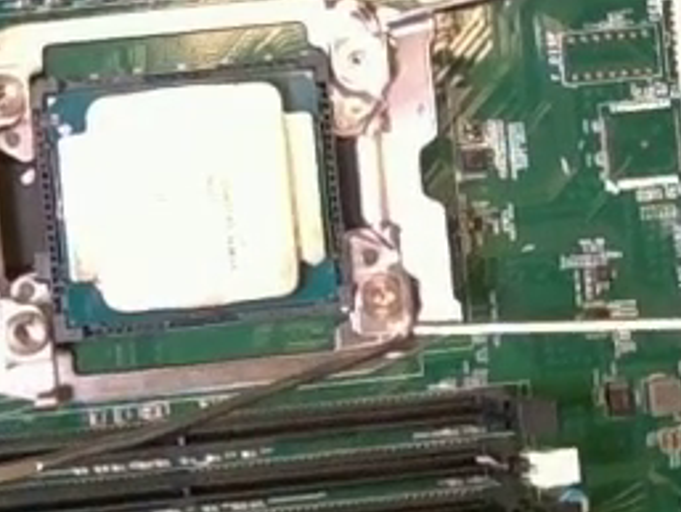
(1) What is the depth value of the CPU socket at (189, 202), in centimeters? No need to be exact. Answer in a sentence.
Solution: The depth of the CPU socket at (189, 202) is 20 cm.
(2) What is the depth value of the white end clips at (552, 476), in centimeters? No need to be exact. Answer in a sentence.
Solution: The depth of the white end clips at (552, 476) is 20 cm.
(3) What is the depth value of point (170, 176), in centimeters? No need to be exact. Answer in a sentence.
Solution: The depth of point (170, 176) is 20 cm.
